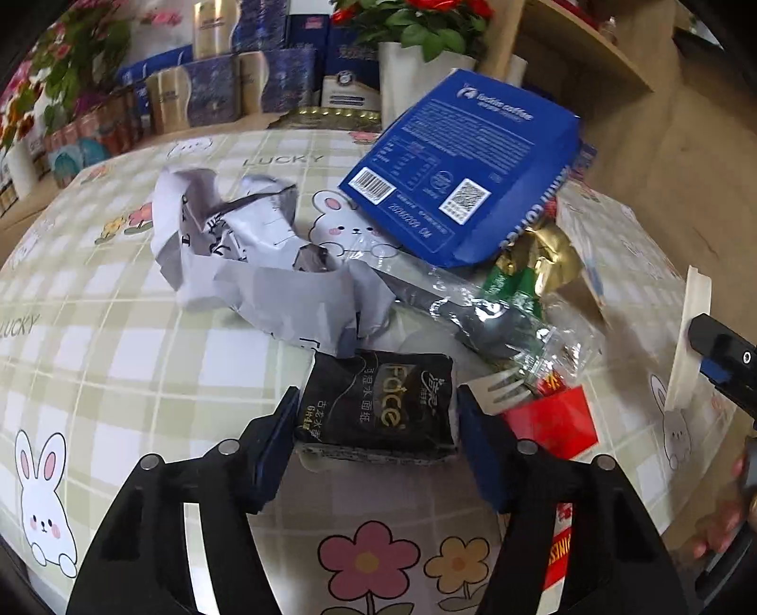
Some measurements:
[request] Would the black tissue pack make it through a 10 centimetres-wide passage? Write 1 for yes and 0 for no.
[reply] 1
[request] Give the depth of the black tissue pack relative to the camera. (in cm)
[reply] 10.7 centimetres
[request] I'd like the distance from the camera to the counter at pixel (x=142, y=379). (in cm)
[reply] 11.7 centimetres
